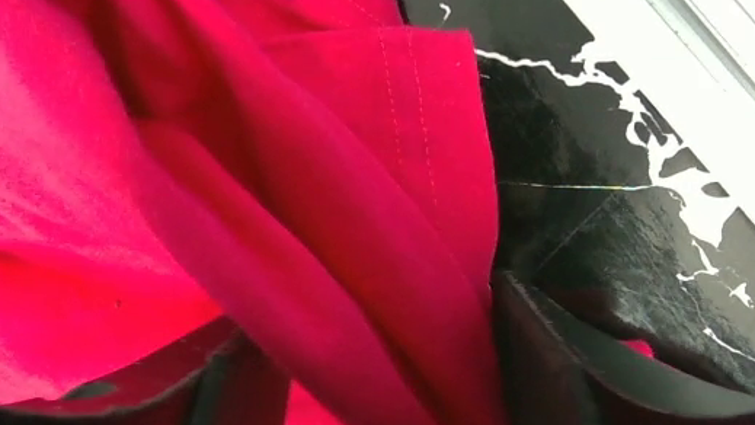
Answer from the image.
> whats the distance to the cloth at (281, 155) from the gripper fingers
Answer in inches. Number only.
1.9
